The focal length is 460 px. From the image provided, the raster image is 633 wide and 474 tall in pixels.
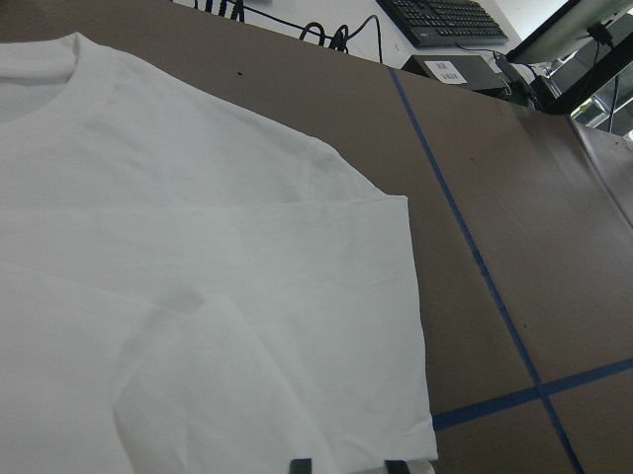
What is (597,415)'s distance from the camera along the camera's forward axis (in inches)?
16.31

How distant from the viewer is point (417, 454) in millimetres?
279

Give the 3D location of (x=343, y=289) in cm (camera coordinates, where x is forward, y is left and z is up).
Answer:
(34.1, -2.0, -3.7)

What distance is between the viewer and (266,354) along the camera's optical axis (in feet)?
0.928

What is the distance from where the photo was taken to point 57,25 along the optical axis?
338 millimetres

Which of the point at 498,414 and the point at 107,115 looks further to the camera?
the point at 498,414

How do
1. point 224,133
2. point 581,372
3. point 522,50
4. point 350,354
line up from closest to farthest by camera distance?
point 350,354 → point 224,133 → point 581,372 → point 522,50

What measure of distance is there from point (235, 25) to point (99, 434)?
38.5 centimetres

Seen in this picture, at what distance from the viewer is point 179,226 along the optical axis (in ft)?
0.985

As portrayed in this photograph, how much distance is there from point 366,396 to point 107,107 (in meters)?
0.267

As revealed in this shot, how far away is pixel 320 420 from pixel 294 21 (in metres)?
0.631

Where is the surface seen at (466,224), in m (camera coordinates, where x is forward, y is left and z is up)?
(0.471, -0.153, 0.015)

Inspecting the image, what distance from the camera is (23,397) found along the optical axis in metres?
0.208

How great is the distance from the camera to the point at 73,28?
344 mm

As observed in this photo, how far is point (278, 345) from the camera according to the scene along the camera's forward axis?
290 millimetres

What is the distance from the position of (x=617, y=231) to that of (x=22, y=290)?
718mm

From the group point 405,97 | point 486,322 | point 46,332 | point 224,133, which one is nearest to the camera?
point 46,332

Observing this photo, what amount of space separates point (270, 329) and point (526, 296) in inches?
11.34

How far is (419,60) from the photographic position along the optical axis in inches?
28.11

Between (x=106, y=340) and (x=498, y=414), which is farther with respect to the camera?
(x=498, y=414)

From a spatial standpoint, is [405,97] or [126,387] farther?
[405,97]

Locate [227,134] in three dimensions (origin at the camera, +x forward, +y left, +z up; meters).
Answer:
(0.367, 0.071, 0.084)

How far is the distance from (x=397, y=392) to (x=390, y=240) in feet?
0.437
